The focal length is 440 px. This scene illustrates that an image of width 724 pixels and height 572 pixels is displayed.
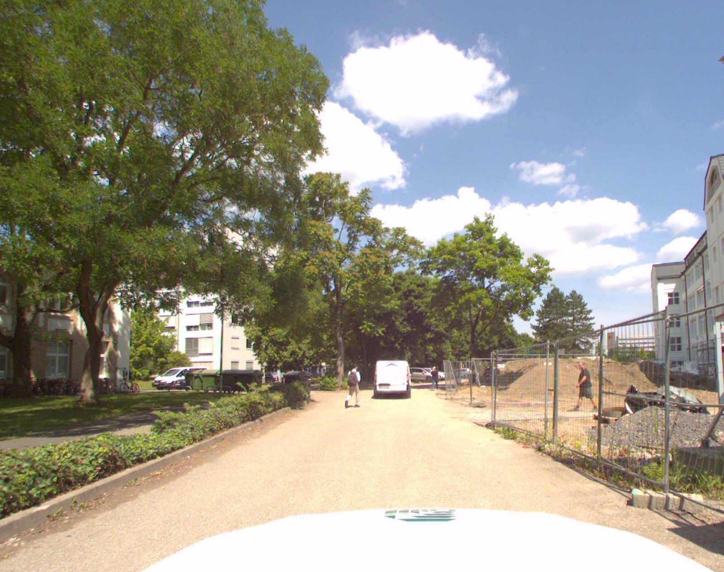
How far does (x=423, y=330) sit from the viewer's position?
42.0m

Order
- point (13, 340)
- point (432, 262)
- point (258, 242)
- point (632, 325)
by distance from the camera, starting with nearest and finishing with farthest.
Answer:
point (632, 325) < point (258, 242) < point (13, 340) < point (432, 262)

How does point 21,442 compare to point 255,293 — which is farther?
point 255,293

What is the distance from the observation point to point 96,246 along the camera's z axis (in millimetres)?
9362

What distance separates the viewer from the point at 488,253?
32081 millimetres

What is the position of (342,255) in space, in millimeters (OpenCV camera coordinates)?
(-1013, -1773, 27595)

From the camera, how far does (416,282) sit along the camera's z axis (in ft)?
137

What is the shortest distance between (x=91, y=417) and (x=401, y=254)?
2264 cm

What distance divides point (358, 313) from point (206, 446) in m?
26.0

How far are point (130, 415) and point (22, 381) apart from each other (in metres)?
10.2

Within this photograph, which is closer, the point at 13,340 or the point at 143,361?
the point at 13,340

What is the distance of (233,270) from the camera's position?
12.4 metres

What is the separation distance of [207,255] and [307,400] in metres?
11.0

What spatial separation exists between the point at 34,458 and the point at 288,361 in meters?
39.1

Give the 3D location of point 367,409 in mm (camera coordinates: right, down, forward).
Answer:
(290, 4709, 16662)

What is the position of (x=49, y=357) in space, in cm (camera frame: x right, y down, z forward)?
(-1781, 425, 2752)

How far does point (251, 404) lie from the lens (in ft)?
37.7

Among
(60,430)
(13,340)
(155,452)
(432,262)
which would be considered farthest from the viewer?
(432,262)

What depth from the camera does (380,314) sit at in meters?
29.3

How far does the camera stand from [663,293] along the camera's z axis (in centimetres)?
7259

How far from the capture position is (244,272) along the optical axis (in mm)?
11992

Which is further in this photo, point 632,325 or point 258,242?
point 258,242

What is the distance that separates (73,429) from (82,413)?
3.63 metres
